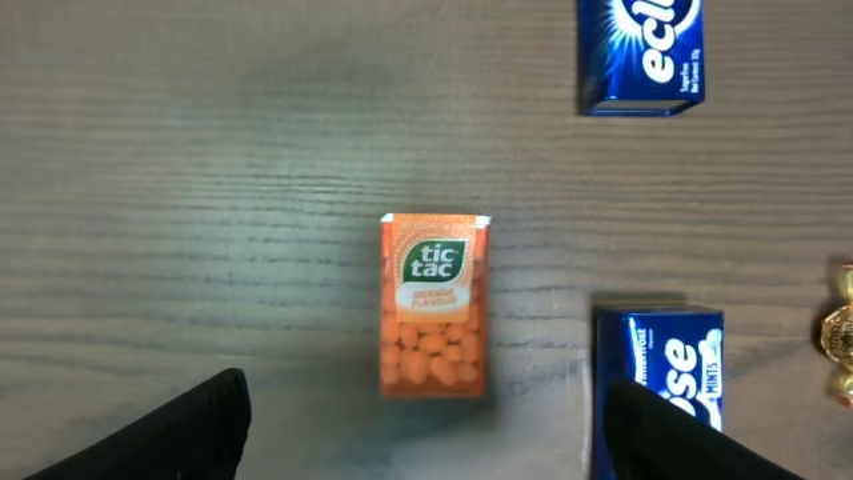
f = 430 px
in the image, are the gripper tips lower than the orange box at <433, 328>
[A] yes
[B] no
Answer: [A]
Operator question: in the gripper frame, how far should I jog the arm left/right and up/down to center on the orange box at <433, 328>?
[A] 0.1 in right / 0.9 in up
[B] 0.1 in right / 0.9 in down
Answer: [B]
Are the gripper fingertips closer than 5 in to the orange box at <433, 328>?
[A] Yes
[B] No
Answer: [A]
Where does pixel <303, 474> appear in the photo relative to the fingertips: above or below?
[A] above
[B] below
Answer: [B]
